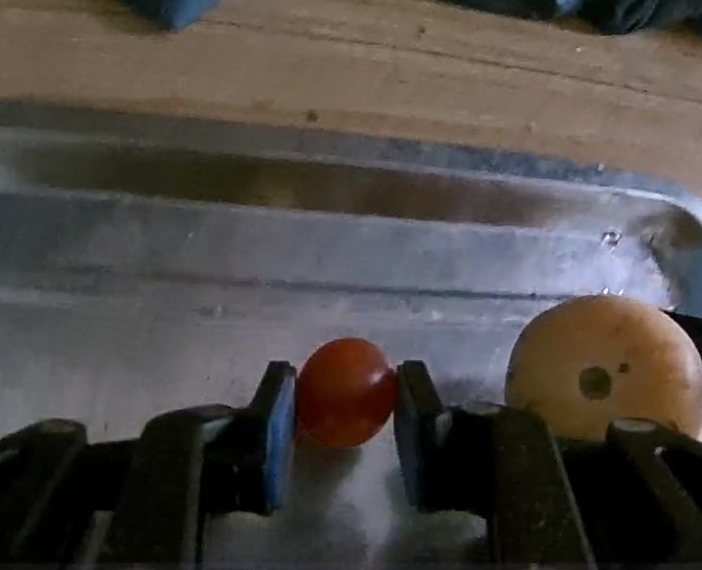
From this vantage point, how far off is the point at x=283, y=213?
8.1 in
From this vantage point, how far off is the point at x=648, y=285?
9.1 in
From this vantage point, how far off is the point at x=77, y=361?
6.9 in
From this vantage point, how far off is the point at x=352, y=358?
6.1 in
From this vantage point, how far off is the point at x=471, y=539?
7.3 in
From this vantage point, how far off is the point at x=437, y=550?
7.2 in
